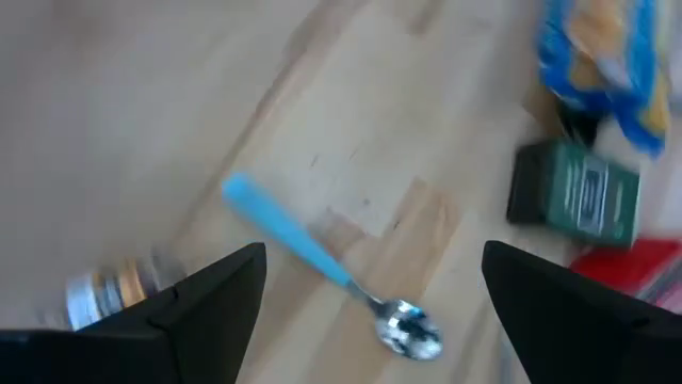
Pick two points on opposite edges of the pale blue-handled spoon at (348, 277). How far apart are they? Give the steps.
True size ≈ 16.6 cm
Opposite edges: (232, 175), (436, 355)
Size in the image = √((436 - 232)² + (355 - 175)²) = 272 px
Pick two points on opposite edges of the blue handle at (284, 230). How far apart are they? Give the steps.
True size ≈ 9.1 cm
Opposite edges: (225, 180), (347, 283)
Size in the image = √((347 - 225)² + (283 - 180)²) = 160 px
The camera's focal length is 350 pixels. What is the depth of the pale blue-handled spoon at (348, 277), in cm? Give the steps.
Distance = focal length · true size / size in the image = 350 · 16.6 / 272 = 21.4 cm
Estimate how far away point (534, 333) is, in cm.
8.2
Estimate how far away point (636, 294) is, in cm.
20.8
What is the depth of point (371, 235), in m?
0.21
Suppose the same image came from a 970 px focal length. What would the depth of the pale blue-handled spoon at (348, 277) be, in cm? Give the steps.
Distance = focal length · true size / size in the image = 970 · 16.6 / 272 = 59.2 cm
